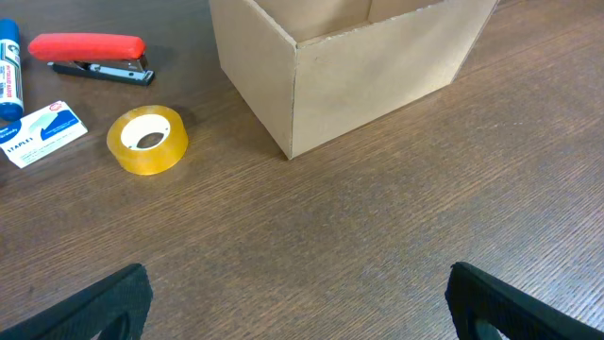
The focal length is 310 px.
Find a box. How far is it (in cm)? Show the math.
Pixel: (49, 127)
Edge pixels: (30, 114), (50, 152)
Apparent size = sqrt((50 - 30)**2 + (152 - 114)**2) = 43 px
Physical size ~ 3.3 cm
Distance from the camera = focal length * physical size / apparent size = 310 * 3.3 / 43 = 23.8 cm
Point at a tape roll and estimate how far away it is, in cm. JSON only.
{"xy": [154, 121], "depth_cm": 24.4}
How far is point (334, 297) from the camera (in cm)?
19.2
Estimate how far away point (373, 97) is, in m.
0.247
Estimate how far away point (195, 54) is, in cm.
31.4
